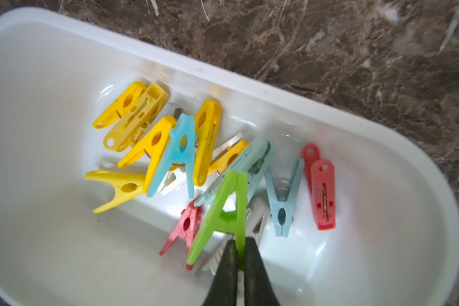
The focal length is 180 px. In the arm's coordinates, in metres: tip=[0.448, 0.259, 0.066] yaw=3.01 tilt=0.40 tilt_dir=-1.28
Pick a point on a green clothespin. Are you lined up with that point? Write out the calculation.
Green clothespin: at (221, 221)
Where the gripper would land: (241, 248)
Error right in the image ≈ -0.008 m
Error up in the image ≈ 0.020 m
Image right, in the arm's axes = (cos(yaw), sin(yaw)) = (cos(3.01), sin(3.01)) = (-0.991, 0.131)
Image up, in the arm's axes = (-sin(yaw), cos(yaw)) = (-0.131, -0.991)
Move = error right * image right + error up * image up = -0.008 * (-0.991, 0.131) + 0.020 * (-0.131, -0.991) = (0.005, -0.021) m
Goal = tip + move = (0.448, 0.259) + (0.005, -0.021) = (0.453, 0.238) m
Distance to move = sqrt(0.005^2 + (-0.021)^2) = 0.022 m
Lined up (within 0.02 m)? 0.022 >= 0.02, so no
